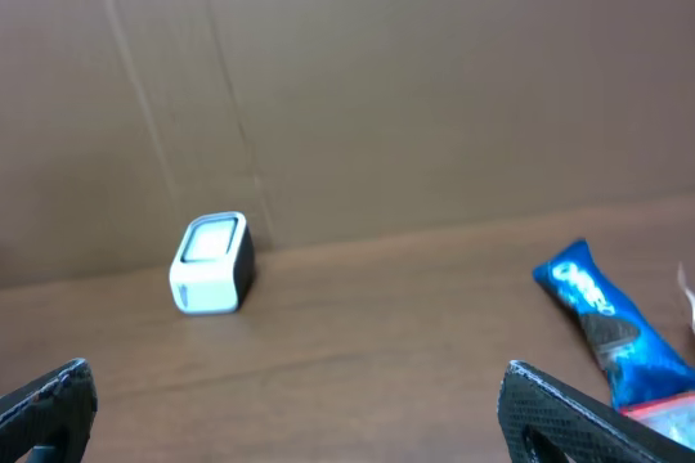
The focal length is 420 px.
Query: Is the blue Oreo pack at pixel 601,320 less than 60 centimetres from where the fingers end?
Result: Yes.
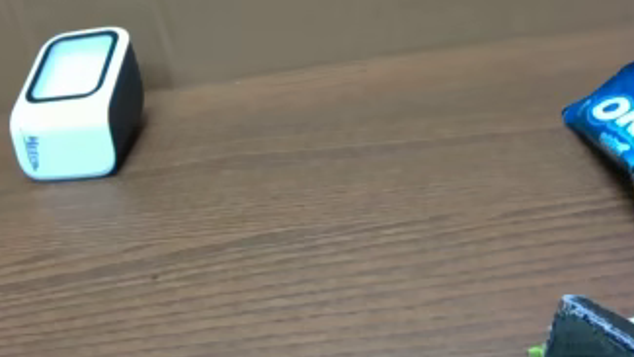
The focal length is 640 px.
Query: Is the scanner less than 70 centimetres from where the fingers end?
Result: Yes.
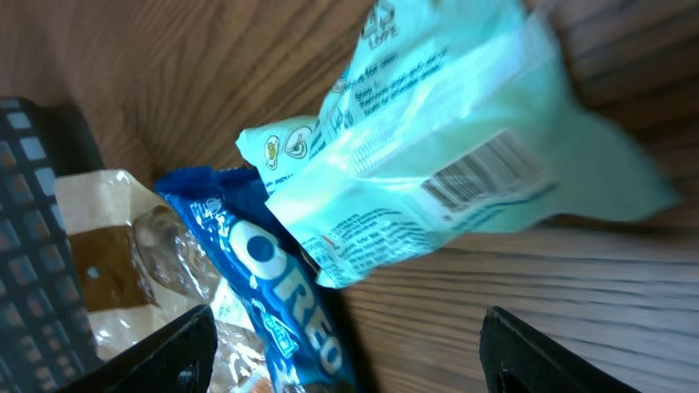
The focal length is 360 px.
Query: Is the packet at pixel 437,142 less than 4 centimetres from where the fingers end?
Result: No.
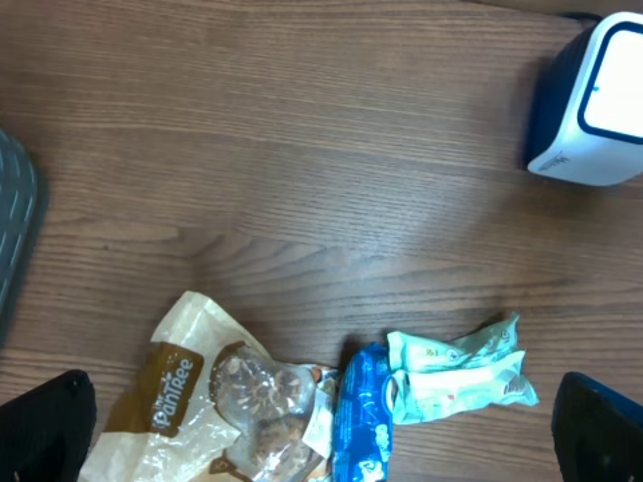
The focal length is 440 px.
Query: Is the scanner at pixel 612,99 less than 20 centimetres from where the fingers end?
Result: No.
